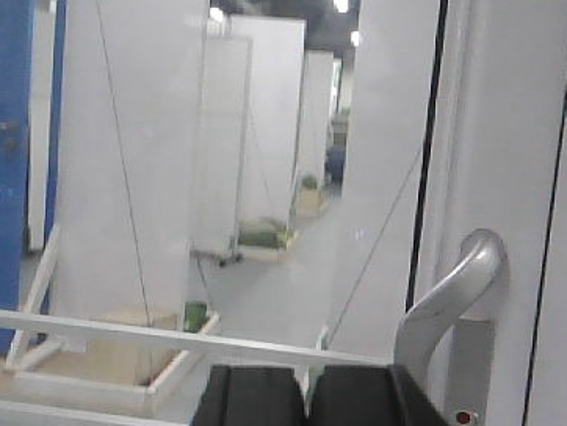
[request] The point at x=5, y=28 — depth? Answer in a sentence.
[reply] The camera is 0.551 meters from the point at x=5, y=28.
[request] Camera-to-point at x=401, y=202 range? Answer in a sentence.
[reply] That's 0.552 meters.
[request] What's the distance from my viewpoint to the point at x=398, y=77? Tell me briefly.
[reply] 0.539 meters or so.
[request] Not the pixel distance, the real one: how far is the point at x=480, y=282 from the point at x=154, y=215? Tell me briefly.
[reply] 0.231 meters or so.
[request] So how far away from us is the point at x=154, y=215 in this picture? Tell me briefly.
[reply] 0.557 meters.
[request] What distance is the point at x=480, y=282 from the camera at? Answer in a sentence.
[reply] I'd say 0.493 meters.
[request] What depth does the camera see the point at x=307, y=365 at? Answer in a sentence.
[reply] That's 0.557 meters.
